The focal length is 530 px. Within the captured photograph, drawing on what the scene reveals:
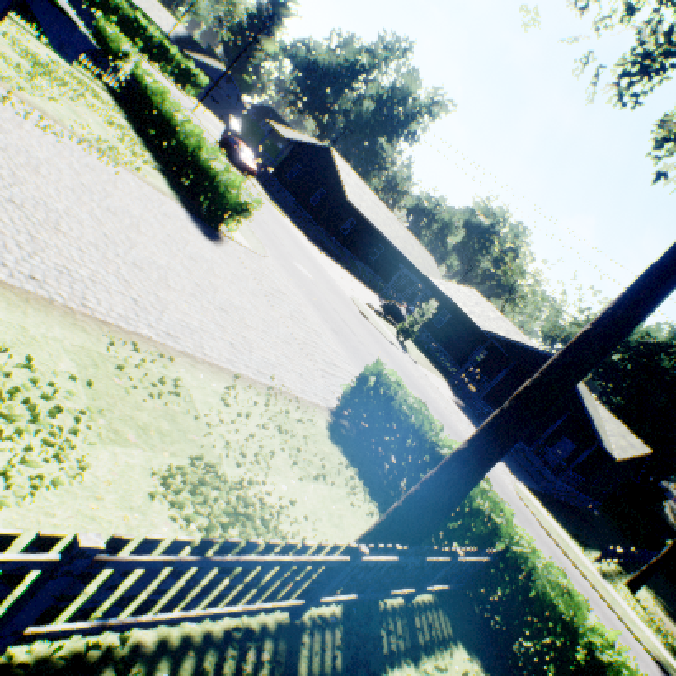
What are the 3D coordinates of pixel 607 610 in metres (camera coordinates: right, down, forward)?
(10.36, 10.48, 18.84)

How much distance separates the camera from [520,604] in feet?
32.3

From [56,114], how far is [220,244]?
5.87 metres

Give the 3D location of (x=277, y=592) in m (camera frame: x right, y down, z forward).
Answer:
(-0.64, 2.90, 6.10)

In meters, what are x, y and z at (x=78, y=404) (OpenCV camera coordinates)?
(-3.21, 0.85, 7.17)

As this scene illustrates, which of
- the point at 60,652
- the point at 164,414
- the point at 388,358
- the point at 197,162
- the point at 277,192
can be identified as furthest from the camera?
the point at 277,192

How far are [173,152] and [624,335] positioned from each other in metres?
21.9

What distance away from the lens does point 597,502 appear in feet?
130

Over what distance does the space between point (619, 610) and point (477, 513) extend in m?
14.1

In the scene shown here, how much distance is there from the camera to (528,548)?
1047 cm

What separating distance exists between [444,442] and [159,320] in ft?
23.3

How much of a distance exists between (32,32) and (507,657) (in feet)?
95.9

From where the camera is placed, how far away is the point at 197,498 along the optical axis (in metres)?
7.27

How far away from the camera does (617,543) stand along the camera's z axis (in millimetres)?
37866

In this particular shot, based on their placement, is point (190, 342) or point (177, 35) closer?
point (190, 342)

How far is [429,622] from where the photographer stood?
8.92 m

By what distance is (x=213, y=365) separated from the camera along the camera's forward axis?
36.1 ft

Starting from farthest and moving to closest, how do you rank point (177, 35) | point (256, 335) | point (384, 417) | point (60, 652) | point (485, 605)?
point (177, 35), point (256, 335), point (384, 417), point (485, 605), point (60, 652)

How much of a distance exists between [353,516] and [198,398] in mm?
3623

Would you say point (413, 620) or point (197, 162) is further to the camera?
point (197, 162)

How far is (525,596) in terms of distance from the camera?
997 cm

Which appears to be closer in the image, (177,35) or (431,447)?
(431,447)

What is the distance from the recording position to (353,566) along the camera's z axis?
653 cm
